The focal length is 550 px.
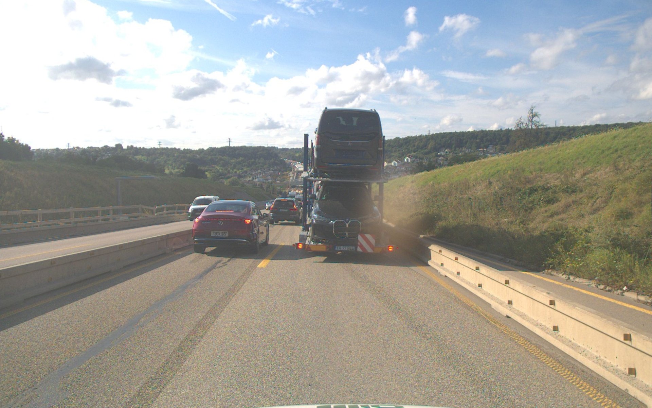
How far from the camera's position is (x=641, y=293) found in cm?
895

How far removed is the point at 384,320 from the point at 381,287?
2744mm

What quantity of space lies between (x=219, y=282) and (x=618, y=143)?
30064 millimetres

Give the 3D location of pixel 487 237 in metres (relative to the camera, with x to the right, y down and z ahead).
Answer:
(4.91, 1.11, 17.18)

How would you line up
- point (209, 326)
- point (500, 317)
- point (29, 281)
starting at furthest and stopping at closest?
1. point (29, 281)
2. point (500, 317)
3. point (209, 326)

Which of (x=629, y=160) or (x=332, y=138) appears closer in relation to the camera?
(x=332, y=138)

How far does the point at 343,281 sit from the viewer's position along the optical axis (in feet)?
34.5

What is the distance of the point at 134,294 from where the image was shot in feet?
28.7

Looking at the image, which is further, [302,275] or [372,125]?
[372,125]

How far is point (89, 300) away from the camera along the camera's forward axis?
27.4ft

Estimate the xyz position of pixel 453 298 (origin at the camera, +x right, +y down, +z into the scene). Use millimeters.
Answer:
(1959, 1495, 8827)

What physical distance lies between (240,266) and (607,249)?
25.5 ft

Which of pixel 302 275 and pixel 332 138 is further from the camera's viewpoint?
pixel 332 138

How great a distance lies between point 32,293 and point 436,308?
593 cm

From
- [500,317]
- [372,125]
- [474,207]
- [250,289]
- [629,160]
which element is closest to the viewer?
[500,317]

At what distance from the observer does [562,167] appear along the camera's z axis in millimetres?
35458

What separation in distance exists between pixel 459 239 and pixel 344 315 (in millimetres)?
12588

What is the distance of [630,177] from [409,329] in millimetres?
17561

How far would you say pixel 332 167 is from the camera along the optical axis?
14244mm

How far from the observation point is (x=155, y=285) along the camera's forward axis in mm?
9759

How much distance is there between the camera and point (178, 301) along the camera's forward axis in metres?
8.18

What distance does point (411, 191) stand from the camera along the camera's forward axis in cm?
7769

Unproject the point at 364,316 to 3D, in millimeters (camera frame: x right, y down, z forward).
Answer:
(447, 1485, 7421)
